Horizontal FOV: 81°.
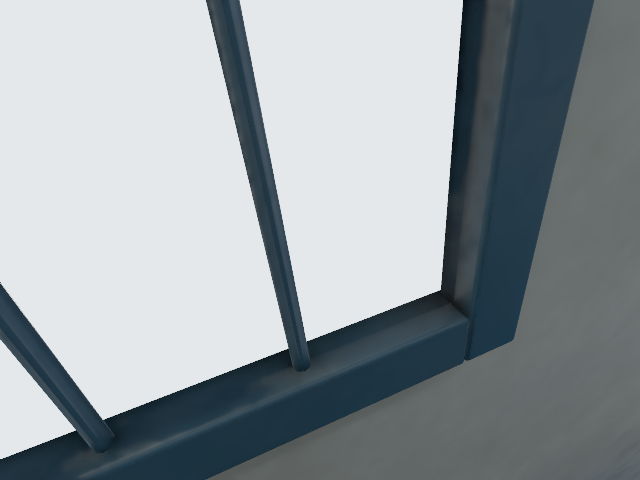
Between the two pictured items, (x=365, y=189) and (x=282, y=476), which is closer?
(x=365, y=189)

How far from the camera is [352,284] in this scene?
207mm

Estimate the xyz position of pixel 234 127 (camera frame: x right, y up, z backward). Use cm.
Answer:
(-3.3, 4.4, -14.4)

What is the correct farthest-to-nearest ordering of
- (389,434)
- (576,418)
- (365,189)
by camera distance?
(576,418), (389,434), (365,189)

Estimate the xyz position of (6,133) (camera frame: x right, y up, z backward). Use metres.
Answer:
(-0.100, 0.034, -0.119)

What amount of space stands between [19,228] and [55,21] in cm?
7.1

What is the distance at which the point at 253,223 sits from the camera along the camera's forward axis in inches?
6.56

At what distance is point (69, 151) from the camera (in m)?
0.128

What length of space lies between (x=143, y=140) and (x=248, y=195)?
0.147 feet

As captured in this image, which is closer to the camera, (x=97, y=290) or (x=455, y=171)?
(x=97, y=290)

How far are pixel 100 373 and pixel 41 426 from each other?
0.039m

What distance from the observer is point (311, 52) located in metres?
0.142

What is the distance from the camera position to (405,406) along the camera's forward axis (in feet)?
0.990

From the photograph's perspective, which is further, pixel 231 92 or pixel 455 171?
pixel 455 171

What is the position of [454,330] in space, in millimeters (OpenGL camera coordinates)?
(77, -52, -214)

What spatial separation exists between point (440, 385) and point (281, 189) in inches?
9.17

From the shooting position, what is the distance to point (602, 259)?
30.8cm

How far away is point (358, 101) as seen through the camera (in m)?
0.158

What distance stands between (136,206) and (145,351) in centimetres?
7.5

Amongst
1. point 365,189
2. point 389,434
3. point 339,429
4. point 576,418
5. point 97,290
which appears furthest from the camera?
point 576,418

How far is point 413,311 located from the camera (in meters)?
0.225

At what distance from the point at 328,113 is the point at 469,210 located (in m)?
0.088

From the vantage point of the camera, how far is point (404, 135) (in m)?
0.174
